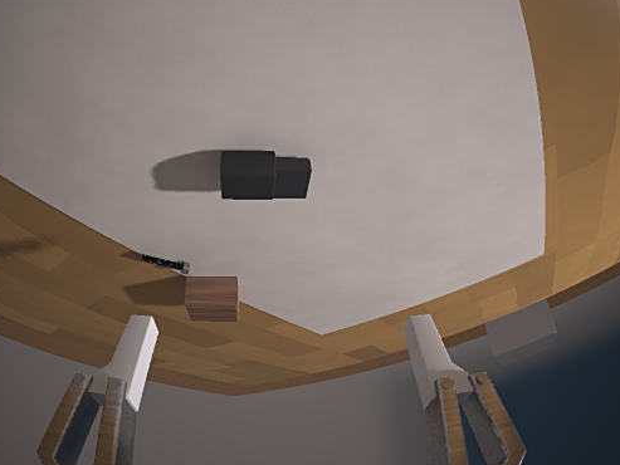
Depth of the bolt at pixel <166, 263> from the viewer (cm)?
25.1
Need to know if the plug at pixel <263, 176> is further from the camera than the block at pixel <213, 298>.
No.
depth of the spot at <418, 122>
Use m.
0.172
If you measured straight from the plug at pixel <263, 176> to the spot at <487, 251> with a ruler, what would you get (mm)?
233
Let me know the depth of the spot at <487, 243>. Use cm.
28.9
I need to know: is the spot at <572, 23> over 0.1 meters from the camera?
Yes.
